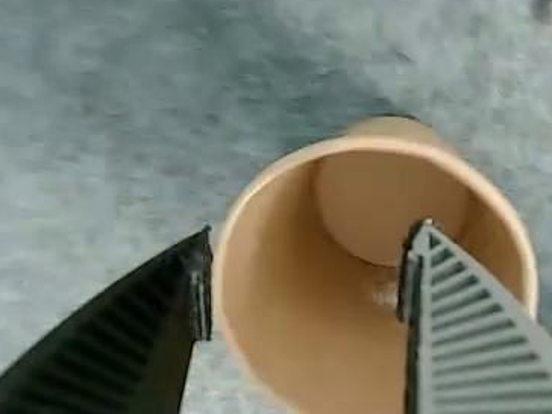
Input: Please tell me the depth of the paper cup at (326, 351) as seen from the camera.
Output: 19.1 cm
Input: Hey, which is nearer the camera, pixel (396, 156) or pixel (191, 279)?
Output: pixel (191, 279)
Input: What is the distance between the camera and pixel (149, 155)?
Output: 25.1 cm
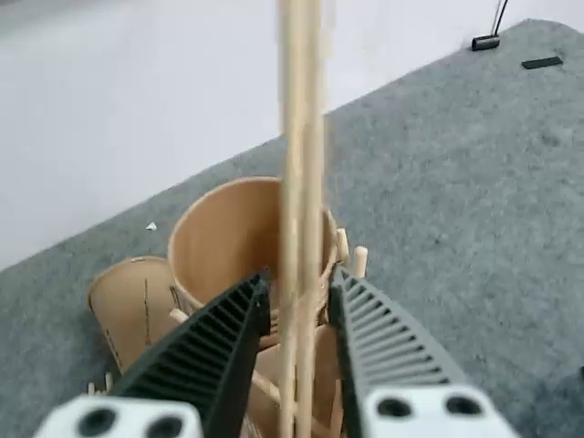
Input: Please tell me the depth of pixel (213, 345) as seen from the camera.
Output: 9.7 cm
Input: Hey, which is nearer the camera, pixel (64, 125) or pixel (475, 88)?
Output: pixel (64, 125)
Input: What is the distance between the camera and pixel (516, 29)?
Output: 62.0 cm
